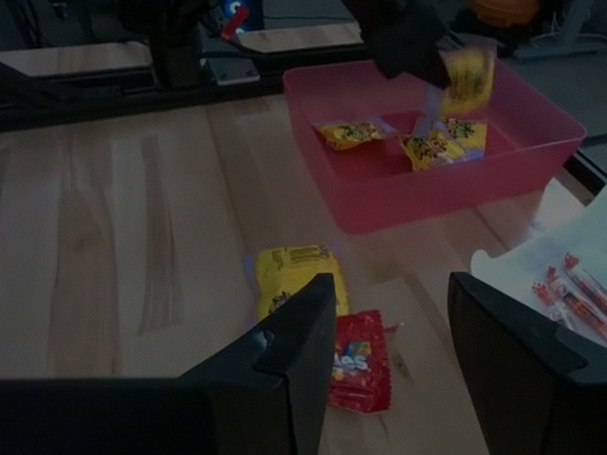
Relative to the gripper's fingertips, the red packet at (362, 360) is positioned 0.011 m left, 0.119 m down and 0.122 m forward.
